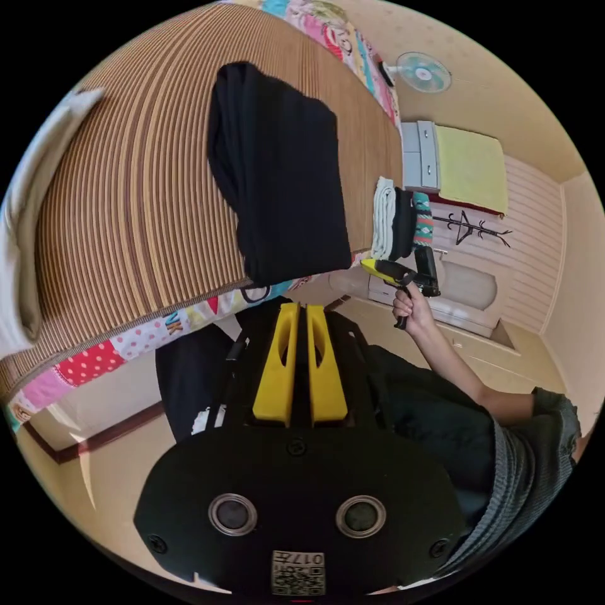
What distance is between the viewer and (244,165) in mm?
204

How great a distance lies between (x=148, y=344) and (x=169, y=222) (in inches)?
6.73

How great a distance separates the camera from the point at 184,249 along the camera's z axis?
199 mm

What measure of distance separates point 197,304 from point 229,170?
0.676 ft

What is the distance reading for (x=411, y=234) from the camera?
77.0 cm

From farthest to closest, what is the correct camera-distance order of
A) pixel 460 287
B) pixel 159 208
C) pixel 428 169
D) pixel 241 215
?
pixel 460 287 > pixel 428 169 > pixel 241 215 > pixel 159 208

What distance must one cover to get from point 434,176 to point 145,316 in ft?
7.32

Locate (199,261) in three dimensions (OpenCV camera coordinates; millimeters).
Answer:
(-150, -66, 220)

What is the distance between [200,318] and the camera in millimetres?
251

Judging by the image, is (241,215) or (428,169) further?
(428,169)

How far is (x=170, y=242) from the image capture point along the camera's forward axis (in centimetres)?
18.0

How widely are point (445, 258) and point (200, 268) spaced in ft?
8.30

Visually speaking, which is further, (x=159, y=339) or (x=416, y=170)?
(x=416, y=170)

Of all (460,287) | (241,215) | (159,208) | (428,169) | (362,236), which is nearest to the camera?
(159,208)

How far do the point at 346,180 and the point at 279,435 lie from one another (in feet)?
2.00

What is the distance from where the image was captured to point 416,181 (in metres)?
1.32

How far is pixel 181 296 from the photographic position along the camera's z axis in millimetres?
211

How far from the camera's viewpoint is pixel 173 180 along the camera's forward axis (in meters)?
0.15

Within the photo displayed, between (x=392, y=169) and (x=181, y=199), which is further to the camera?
(x=392, y=169)

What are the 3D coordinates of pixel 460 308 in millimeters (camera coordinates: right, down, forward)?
(2193, 5, 1945)

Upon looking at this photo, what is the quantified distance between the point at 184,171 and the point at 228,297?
0.20 metres

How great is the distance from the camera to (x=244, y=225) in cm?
24.8

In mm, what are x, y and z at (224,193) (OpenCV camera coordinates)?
(-120, -167, 213)
